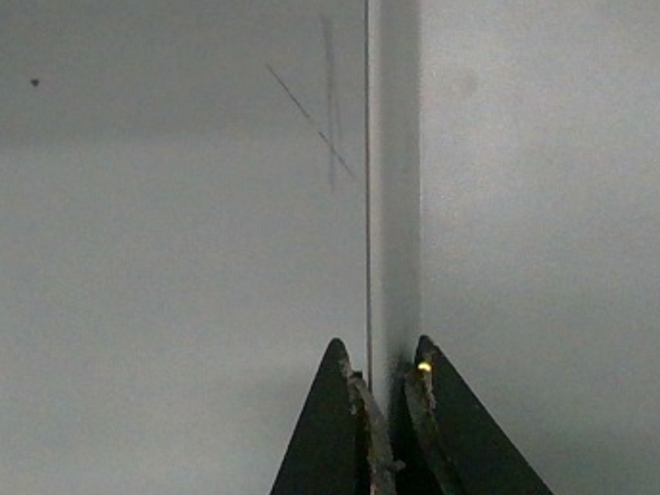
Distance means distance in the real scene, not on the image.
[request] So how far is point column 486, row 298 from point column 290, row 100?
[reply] ~99.3 centimetres
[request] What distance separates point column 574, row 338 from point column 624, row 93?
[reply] ~3.7 centimetres
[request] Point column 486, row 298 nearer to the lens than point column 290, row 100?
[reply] yes
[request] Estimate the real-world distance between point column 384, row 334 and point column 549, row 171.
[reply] ~3.8 centimetres
